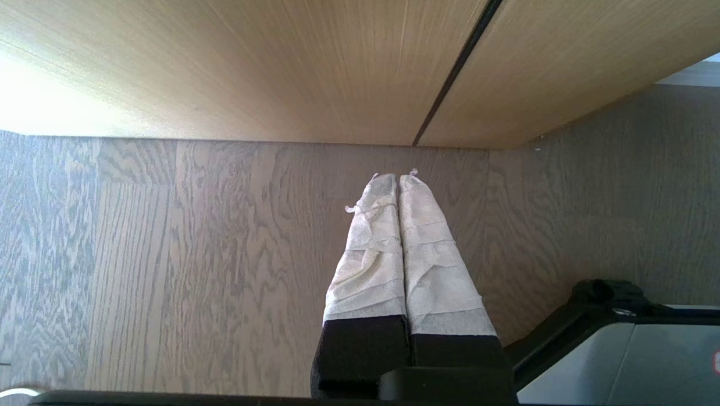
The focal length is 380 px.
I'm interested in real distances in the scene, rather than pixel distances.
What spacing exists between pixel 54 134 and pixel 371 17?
65.6 cm

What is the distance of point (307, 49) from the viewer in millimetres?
259

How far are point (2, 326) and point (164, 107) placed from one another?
0.55m

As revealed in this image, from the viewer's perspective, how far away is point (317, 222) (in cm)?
61.9

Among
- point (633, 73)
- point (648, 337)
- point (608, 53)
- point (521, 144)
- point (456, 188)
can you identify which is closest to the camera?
point (608, 53)

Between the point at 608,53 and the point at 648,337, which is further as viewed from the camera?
the point at 648,337

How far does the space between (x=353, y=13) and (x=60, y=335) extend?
0.73 meters

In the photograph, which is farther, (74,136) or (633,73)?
(74,136)

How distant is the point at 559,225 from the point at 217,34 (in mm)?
573

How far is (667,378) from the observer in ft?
1.16

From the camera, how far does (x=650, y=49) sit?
238 mm

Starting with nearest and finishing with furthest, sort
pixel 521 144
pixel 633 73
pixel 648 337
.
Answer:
pixel 633 73 < pixel 648 337 < pixel 521 144

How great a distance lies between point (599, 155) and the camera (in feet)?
2.00

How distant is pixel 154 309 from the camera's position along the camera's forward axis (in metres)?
0.62

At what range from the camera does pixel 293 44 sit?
25.1 centimetres

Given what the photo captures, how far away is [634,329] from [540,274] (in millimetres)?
250

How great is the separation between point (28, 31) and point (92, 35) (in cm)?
3.9

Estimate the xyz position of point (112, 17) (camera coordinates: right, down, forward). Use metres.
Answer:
(-0.146, -0.109, 0.219)

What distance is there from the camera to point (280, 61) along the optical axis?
11.08 inches

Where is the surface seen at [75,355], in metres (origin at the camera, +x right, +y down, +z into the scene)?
(-0.481, 0.258, 0.623)

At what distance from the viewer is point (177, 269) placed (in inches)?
24.52

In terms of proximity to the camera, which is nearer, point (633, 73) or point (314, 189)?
point (633, 73)

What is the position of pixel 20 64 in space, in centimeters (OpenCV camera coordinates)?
(-26.9, -11.0, 29.5)
